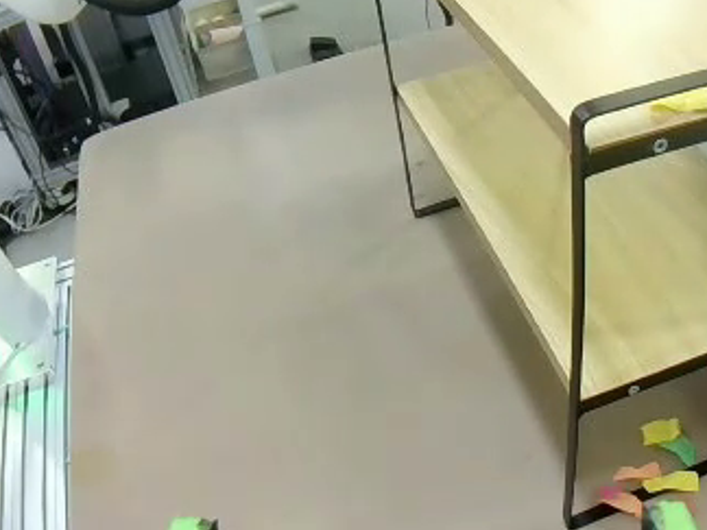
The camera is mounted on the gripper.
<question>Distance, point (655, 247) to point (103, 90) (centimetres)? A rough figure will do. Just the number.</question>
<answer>224</answer>
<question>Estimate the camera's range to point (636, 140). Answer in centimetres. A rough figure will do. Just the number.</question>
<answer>33</answer>
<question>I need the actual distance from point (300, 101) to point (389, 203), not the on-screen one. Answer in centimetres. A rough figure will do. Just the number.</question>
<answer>28</answer>
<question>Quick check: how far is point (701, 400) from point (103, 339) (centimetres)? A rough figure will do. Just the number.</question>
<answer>59</answer>
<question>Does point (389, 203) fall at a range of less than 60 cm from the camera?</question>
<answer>No</answer>
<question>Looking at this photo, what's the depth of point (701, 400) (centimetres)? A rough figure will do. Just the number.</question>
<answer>61</answer>
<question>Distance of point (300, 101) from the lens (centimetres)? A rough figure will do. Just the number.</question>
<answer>107</answer>
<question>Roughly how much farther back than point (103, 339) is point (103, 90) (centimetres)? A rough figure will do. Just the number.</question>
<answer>163</answer>
